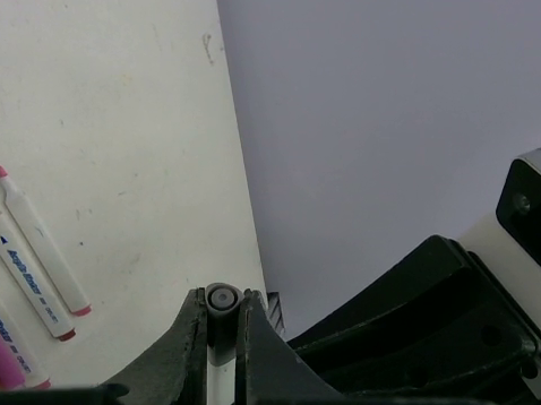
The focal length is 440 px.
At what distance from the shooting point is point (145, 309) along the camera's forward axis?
381 millimetres

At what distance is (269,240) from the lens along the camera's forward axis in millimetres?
822

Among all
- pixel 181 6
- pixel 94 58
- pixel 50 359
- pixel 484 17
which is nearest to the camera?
pixel 50 359

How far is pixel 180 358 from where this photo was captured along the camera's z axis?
0.283 feet

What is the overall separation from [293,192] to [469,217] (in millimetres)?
299

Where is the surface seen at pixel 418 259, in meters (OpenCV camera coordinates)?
(0.067, 0.026, 0.201)

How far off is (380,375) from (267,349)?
10.4 centimetres

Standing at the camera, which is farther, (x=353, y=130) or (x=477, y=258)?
(x=353, y=130)

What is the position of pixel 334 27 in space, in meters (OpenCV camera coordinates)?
(0.104, -0.285, 0.734)

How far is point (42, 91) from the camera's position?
29.0 centimetres

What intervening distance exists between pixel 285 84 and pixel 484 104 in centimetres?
32.1

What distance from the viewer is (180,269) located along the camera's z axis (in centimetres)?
45.9

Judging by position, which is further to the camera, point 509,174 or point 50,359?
point 50,359

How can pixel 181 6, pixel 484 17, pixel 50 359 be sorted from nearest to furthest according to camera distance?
pixel 50 359 → pixel 181 6 → pixel 484 17

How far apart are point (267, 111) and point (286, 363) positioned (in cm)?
72.0

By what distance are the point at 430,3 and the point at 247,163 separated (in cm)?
38.9

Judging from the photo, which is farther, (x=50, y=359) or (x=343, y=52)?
(x=343, y=52)

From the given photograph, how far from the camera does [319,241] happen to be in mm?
804

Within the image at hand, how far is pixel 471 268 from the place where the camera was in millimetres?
194

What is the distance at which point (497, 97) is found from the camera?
70.2cm

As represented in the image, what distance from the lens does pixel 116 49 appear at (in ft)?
1.278

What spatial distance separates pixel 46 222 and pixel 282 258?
22.74 inches

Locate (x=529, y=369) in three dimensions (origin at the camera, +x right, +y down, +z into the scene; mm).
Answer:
(103, 67, 174)
